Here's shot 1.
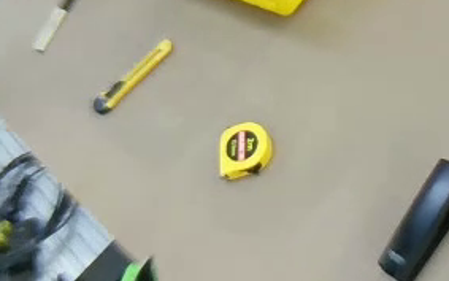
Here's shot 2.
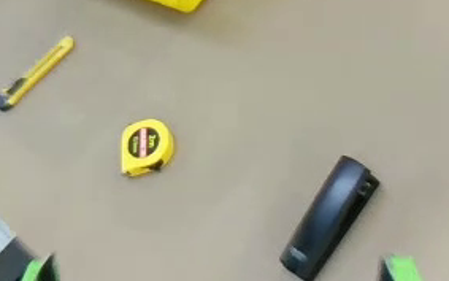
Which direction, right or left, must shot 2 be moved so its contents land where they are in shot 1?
right
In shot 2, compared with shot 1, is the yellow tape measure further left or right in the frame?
left
